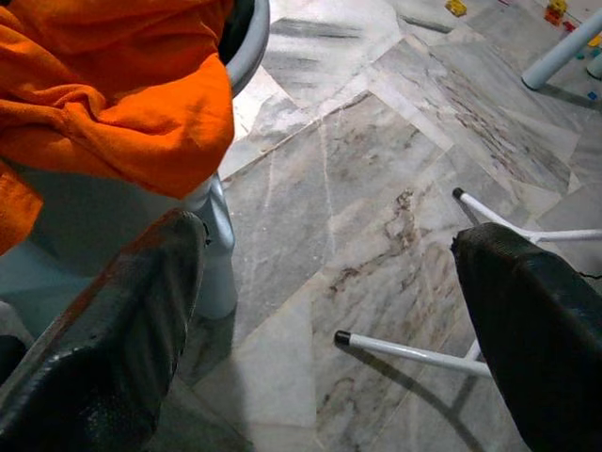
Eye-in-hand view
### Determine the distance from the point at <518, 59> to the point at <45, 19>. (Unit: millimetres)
1649 mm

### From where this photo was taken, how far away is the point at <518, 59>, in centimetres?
142.7 cm

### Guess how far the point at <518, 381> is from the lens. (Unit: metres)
0.075 m

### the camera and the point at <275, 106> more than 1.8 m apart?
Nope

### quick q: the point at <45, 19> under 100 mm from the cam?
Nope

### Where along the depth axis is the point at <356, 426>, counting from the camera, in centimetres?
71.5 cm

